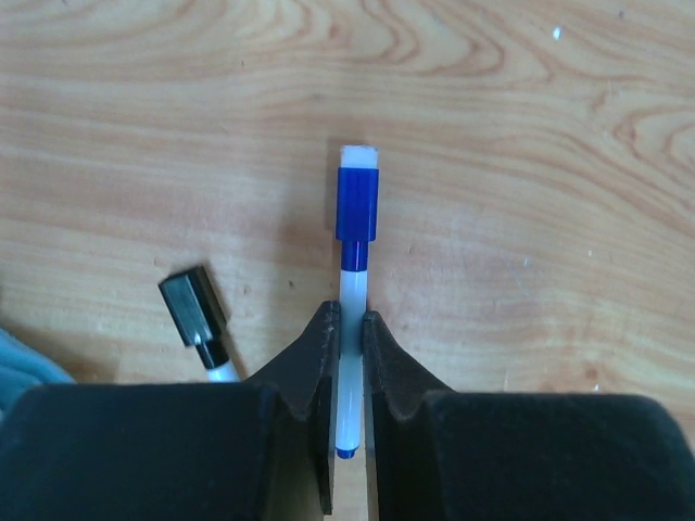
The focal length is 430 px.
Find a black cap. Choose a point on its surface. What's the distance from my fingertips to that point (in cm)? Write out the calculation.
Where the fingertips would meet: at (352, 317), depth ≈ 14.9 cm
Black cap: at (193, 306), depth ≈ 13.5 cm
Forward = object depth - fingertip depth = 13.5 - 14.9 = -1.4 cm
Right of the fingertips ≈ -5.0 cm
Down from the fingertips ≈ -0.5 cm
Distance = √(forward² + right² + down²) = √((-1.4)² + (-5.0)² + (-0.5)²) = 5.2 cm
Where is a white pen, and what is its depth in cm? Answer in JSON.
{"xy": [358, 173], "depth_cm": 12.4}
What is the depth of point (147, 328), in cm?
14.7
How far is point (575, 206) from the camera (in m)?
0.154
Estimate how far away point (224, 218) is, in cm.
14.2
